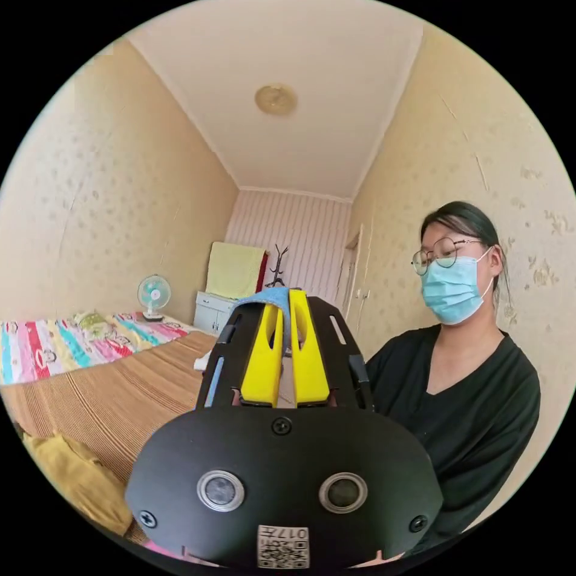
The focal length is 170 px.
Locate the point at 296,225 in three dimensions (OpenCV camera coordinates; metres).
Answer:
(0.133, -1.030, 2.729)

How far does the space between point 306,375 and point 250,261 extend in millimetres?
2515

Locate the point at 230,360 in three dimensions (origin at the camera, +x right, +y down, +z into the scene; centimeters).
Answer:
(-2.7, 3.3, 7.2)

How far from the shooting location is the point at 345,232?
2.648m

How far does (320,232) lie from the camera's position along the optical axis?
2.689 metres

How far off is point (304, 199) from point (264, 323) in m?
3.069

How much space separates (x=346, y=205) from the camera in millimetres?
2653

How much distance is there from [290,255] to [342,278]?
90.7 cm

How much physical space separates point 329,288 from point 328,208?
136.9 centimetres

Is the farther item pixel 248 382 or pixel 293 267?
pixel 293 267

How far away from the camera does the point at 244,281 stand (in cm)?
247.5

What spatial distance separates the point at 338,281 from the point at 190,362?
2.312 meters

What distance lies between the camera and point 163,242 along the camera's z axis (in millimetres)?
1622

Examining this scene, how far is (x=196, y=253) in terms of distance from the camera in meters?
2.252

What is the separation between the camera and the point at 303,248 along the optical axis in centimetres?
270.2

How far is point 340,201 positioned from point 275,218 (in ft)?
3.837

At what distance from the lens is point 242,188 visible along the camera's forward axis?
2.832m

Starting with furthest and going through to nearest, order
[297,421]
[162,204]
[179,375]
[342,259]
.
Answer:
[342,259]
[162,204]
[179,375]
[297,421]

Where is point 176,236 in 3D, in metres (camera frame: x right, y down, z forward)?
(-1.372, -0.639, 1.803)

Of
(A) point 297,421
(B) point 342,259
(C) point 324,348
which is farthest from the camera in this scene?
(B) point 342,259

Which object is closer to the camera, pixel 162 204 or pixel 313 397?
pixel 313 397

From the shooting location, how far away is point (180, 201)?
1655 millimetres
